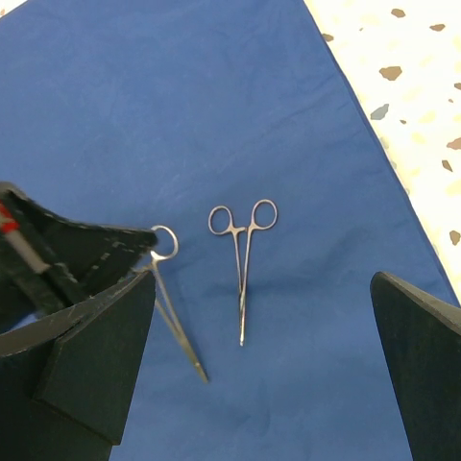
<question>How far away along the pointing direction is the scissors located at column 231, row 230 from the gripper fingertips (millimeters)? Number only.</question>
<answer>142</answer>
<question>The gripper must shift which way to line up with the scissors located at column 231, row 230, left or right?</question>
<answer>left</answer>
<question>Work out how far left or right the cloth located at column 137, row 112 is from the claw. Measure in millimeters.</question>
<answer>left by 132</answer>
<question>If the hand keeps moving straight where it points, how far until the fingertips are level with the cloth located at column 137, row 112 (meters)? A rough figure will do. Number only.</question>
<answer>0.27</answer>
